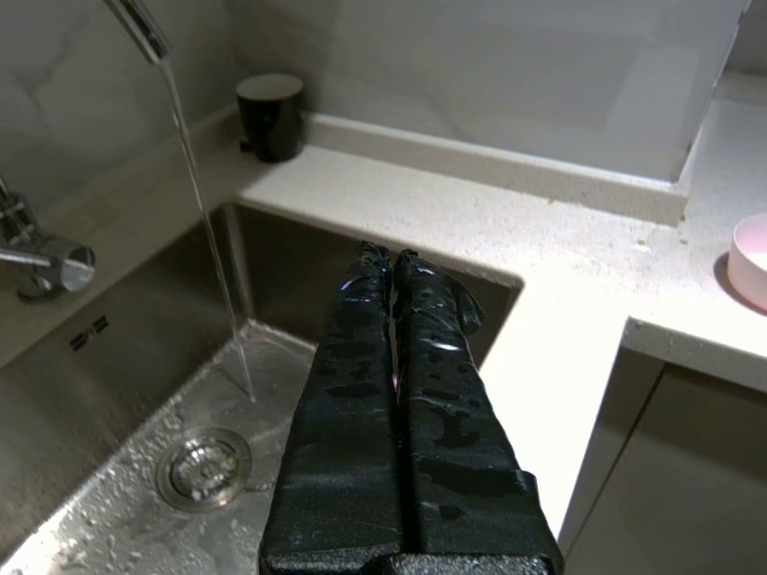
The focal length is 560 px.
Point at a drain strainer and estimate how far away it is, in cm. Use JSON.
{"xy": [204, 467], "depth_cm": 67.7}
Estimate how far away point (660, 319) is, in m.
0.526
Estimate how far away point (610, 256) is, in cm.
59.7
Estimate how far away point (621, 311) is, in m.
0.534
